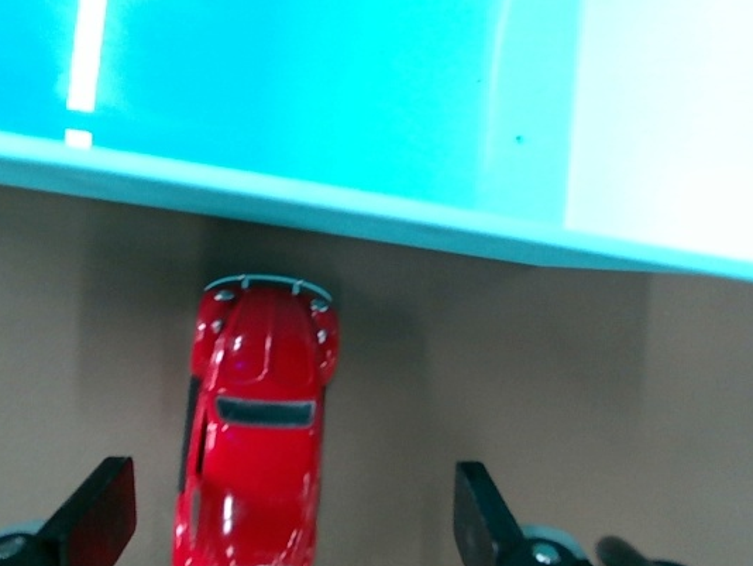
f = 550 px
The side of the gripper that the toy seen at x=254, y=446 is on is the left.
